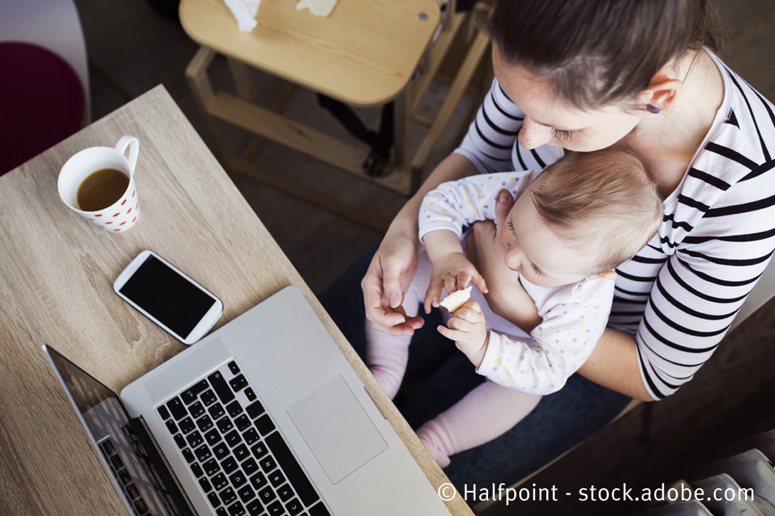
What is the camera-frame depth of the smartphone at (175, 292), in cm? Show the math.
Opposite edges: (126, 266), (212, 328)
Physical size across the view ≈ 16.1 cm
Size in the image = √((212 - 126)² + (328 - 266)²) = 106 px
Focal length ≈ 520 px
Depth = focal length · physical size / size in the image = 520 · 16.1 / 106 = 79.0 cm
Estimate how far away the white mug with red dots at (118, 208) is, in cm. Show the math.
Opposite edges: (122, 136), (121, 232)
Physical size across the view ≈ 15.1 cm
Size in the image = √((122 - 121)² + (232 - 136)²) = 96 px
Depth = focal length · physical size / size in the image = 520 · 15.1 / 96 = 81.8 cm
